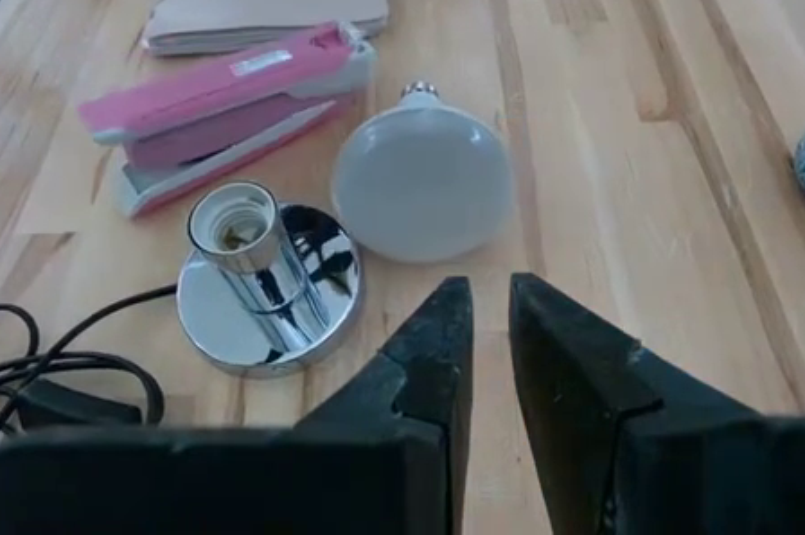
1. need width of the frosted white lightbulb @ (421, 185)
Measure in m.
Around 0.092 m.
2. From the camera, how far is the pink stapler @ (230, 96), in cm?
Around 32.1 cm.
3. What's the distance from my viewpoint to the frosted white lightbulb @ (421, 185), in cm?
Around 29.9 cm.
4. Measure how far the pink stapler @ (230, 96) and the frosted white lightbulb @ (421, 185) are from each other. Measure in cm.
Around 11.8 cm.
